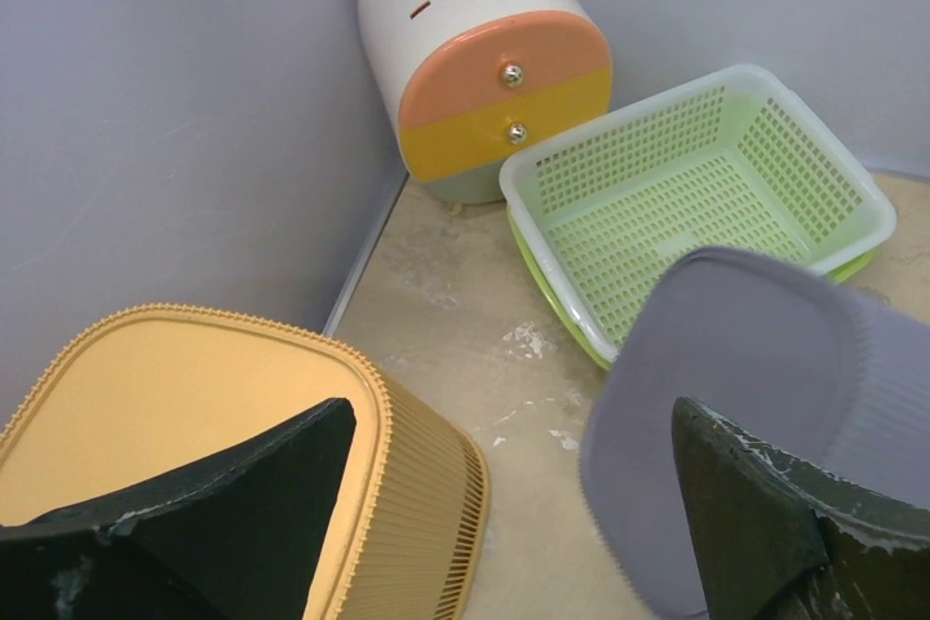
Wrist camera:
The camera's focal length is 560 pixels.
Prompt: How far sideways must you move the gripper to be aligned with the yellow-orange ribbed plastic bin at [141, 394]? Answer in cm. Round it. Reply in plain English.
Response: 21 cm to the left, more or less.

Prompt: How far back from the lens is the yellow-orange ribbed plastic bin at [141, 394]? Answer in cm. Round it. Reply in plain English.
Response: The yellow-orange ribbed plastic bin at [141, 394] sits about 29 cm away.

